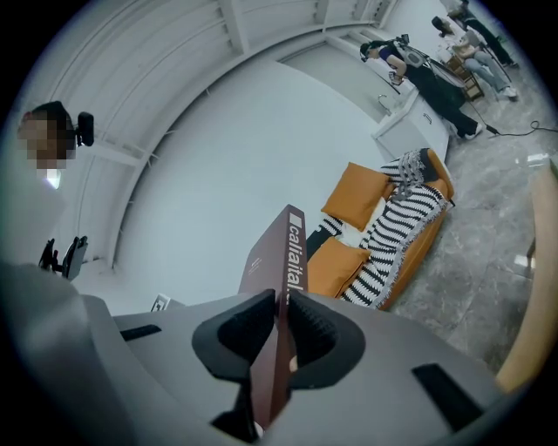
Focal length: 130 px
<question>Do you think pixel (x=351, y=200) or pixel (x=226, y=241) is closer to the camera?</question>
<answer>pixel (x=351, y=200)</answer>
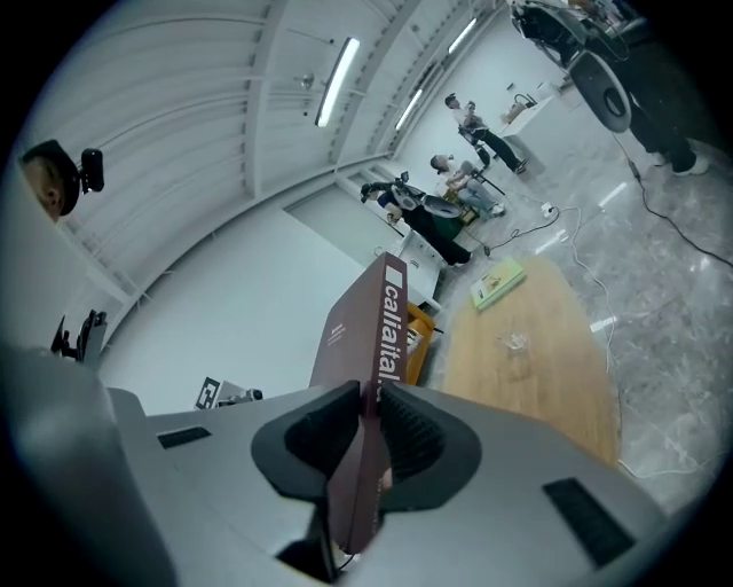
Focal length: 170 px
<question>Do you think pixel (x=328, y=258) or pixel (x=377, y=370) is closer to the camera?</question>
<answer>pixel (x=377, y=370)</answer>
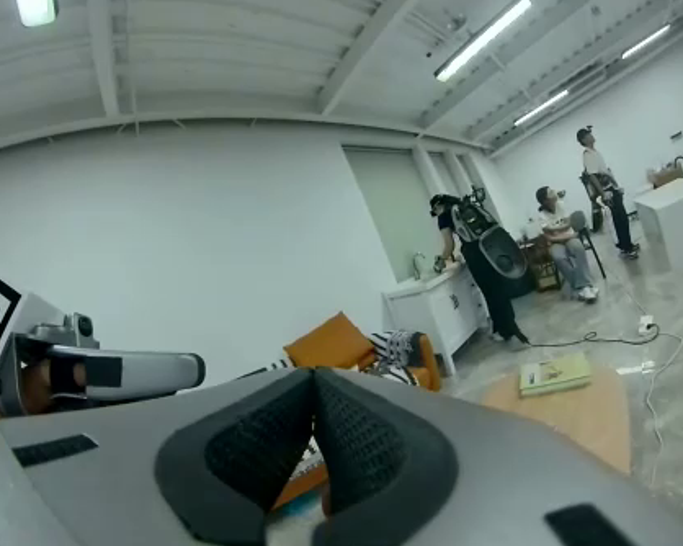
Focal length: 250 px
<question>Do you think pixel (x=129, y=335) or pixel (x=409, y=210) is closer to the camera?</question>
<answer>pixel (x=129, y=335)</answer>
